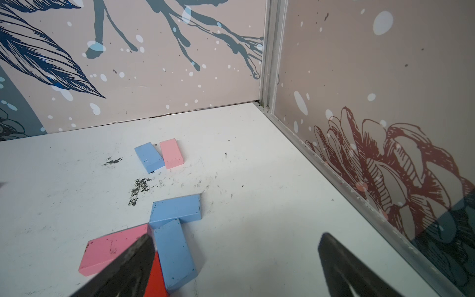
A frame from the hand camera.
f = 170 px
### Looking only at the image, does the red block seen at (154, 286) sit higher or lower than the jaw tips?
In the image, the red block seen at (154, 286) appears lower than the jaw tips.

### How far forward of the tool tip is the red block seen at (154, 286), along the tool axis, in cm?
Approx. 2.0 cm.

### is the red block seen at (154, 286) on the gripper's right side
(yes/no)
no

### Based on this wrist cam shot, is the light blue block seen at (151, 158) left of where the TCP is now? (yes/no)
yes

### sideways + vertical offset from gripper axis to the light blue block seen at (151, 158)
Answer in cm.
The gripper should go 14.6 cm to the left and 5.4 cm down.

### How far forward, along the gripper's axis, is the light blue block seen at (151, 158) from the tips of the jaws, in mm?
180 mm or so.

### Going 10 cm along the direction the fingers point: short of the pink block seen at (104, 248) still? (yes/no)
no

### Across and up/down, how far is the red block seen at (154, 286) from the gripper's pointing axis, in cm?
Aligning the claw with the red block seen at (154, 286) in the gripper's frame takes 7.6 cm to the left and 8.8 cm down.

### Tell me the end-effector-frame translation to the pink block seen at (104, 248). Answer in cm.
In the end effector's own frame, reaching the pink block seen at (104, 248) takes a move of 14.0 cm to the left, 8.0 cm down and 4.9 cm forward.

